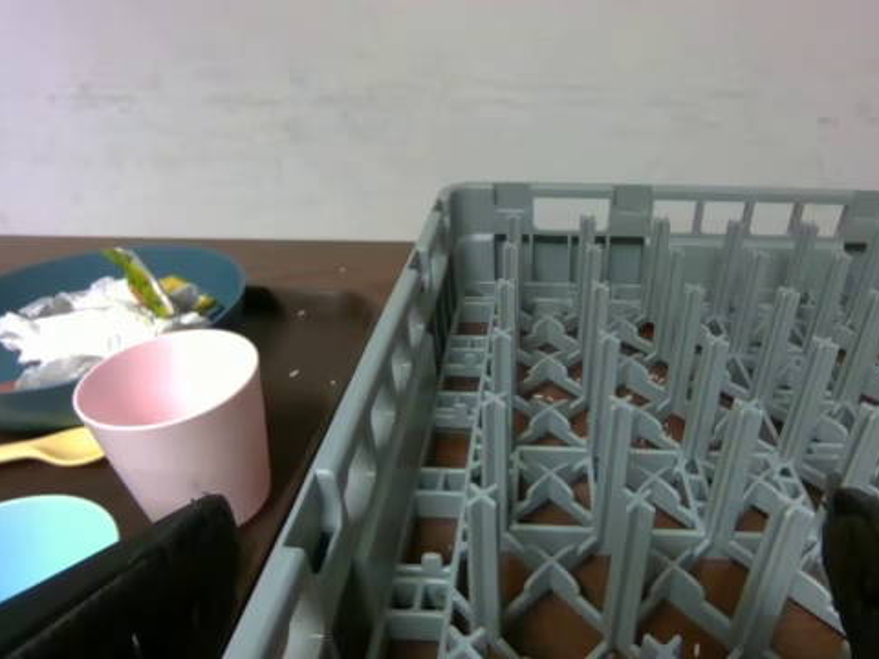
### Is the grey rack near column 872, row 356 at a distance of less than 700mm from the tips of the gripper fingers? True or false?
true

### what sideways move puts the gripper in line with the light blue bowl near column 21, row 539?
left by 174mm

### How far forward, along the gripper's axis, is the light blue bowl near column 21, row 539 from the tips of the jaws?
83mm

